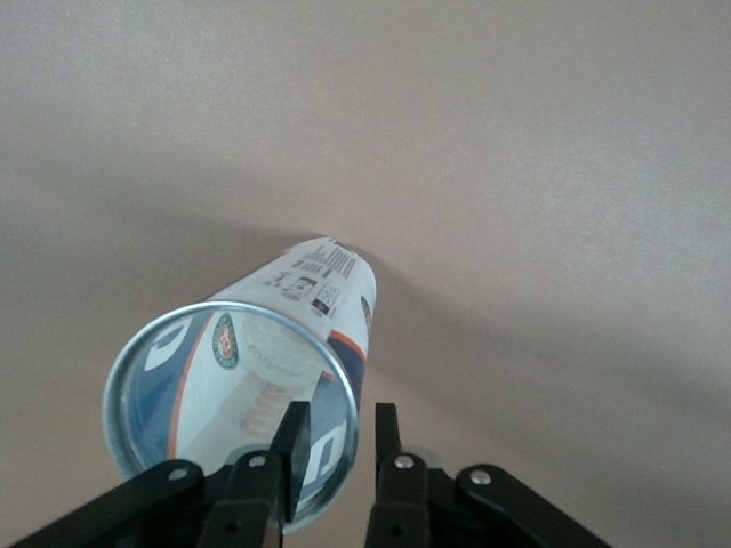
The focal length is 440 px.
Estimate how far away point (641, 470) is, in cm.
34.9
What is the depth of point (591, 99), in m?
0.30
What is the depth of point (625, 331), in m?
0.33
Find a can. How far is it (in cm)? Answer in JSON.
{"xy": [203, 383], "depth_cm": 18.1}
